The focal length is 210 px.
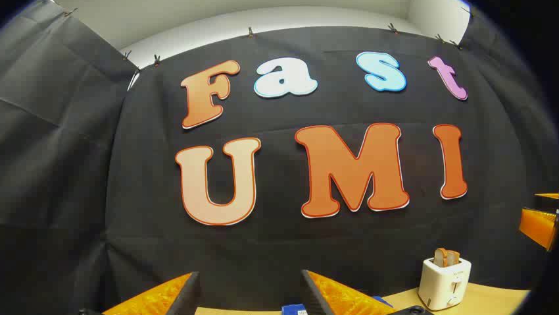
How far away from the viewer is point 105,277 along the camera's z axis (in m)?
0.445

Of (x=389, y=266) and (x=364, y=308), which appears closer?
(x=364, y=308)

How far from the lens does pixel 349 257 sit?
0.574 m

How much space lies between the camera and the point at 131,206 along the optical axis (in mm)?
607

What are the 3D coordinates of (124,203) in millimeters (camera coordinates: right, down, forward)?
(-566, 178, 602)

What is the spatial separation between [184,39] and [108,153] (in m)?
0.887

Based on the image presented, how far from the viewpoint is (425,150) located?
63.2cm

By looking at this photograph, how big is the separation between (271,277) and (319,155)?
0.477 metres

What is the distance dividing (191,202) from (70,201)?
43.8 cm

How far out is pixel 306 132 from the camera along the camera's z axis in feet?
2.278

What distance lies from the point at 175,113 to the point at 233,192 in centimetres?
44.3

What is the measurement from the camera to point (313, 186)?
0.644 meters

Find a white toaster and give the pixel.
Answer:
[443, 281]

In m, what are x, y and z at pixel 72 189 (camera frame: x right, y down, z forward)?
(-0.660, 0.086, 0.421)

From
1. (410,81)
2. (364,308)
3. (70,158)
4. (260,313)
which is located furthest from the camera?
(410,81)

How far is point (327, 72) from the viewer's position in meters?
0.774

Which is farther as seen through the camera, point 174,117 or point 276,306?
point 174,117

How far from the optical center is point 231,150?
69.1 cm
